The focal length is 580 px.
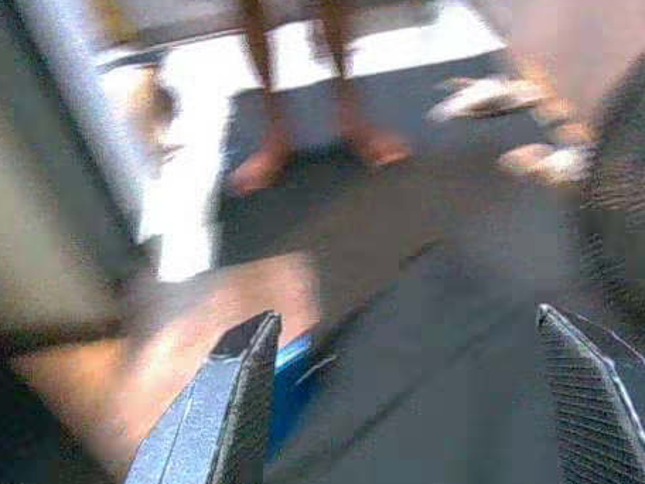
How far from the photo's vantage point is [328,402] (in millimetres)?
272

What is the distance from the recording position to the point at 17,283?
0.94m

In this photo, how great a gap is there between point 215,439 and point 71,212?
0.88m

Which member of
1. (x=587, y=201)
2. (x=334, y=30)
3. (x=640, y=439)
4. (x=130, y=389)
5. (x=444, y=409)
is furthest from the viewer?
(x=334, y=30)

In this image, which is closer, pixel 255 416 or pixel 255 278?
pixel 255 416

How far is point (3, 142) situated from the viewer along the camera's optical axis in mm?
800

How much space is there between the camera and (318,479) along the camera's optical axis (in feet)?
0.79

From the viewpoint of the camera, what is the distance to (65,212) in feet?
2.81

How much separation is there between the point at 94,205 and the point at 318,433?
811mm

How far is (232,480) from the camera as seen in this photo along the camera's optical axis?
0.08 metres

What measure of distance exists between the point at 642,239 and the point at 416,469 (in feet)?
1.27

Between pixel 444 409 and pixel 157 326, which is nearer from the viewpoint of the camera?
pixel 444 409

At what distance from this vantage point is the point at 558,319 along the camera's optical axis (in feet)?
0.35

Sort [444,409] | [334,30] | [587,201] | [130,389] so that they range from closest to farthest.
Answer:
[444,409], [587,201], [130,389], [334,30]

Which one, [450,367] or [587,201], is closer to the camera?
[450,367]

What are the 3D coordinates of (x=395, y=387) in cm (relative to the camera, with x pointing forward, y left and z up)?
(26.2, -3.3, -6.7)

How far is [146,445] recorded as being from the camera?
7.6 centimetres

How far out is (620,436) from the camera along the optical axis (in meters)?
0.08

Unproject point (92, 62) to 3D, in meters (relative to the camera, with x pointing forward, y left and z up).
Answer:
(0.969, 0.382, 0.297)

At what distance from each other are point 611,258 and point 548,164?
0.71 meters

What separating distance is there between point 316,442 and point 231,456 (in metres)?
0.19

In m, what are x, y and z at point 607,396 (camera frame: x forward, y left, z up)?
(0.082, -0.042, -0.023)

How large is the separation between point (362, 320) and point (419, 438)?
79 millimetres
